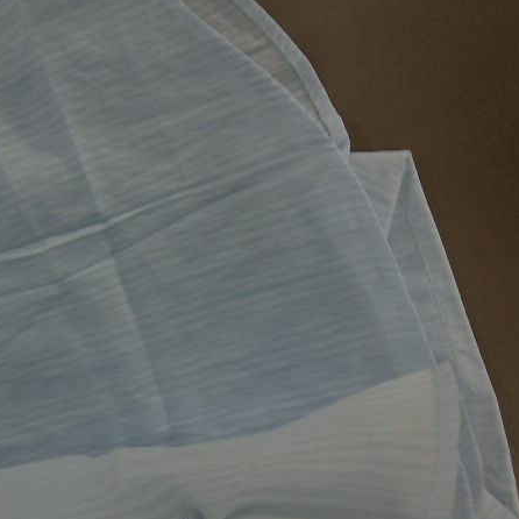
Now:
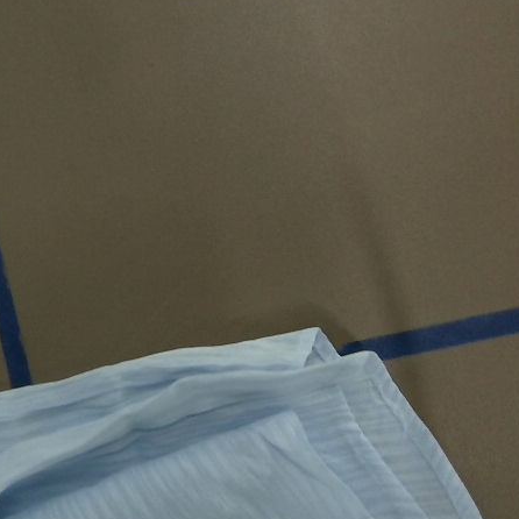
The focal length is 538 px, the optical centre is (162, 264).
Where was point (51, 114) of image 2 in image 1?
out of view
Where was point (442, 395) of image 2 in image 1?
out of view
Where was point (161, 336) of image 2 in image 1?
out of view
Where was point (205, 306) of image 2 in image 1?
out of view
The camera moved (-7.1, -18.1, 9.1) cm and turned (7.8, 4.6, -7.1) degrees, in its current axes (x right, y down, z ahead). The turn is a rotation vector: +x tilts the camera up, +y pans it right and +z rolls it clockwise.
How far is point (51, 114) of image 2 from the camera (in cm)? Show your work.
Same point in image 1: out of view, so can't triangulate
Depth: about 23.2 cm
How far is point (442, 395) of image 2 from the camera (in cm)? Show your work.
Same point in image 1: out of view, so can't triangulate
Depth: about 20.9 cm
